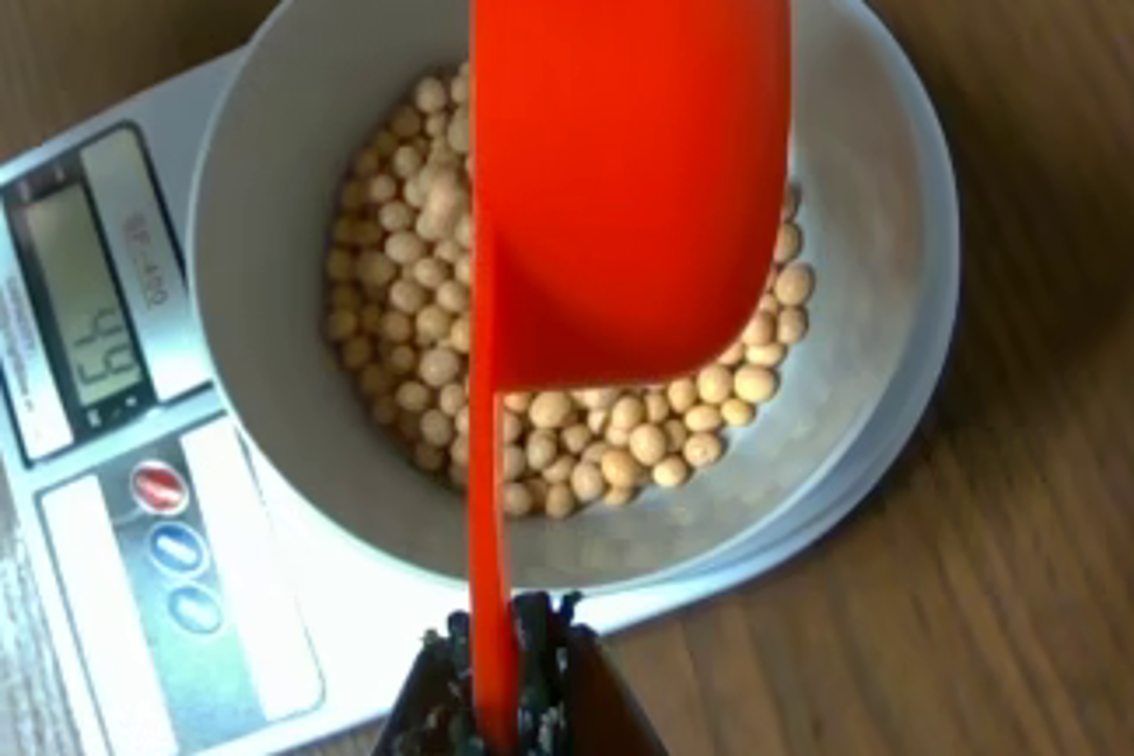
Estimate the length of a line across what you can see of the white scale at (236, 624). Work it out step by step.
Real size: about 15.0 cm
Edge pixels: (53, 142), (303, 740)
Apparent size = sqrt((303 - 53)^2 + (740 - 142)^2) = 648 px
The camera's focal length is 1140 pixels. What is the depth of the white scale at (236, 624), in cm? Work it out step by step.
Distance from the camera = focal length * real size / apparent size = 1140 * 15.0 / 648 = 26.4 cm
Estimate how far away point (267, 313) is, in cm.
20.8
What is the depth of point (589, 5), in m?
0.098
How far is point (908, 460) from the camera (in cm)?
24.8
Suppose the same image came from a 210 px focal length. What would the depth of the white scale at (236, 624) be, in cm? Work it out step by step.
Distance from the camera = focal length * real size / apparent size = 210 * 15.0 / 648 = 4.9 cm
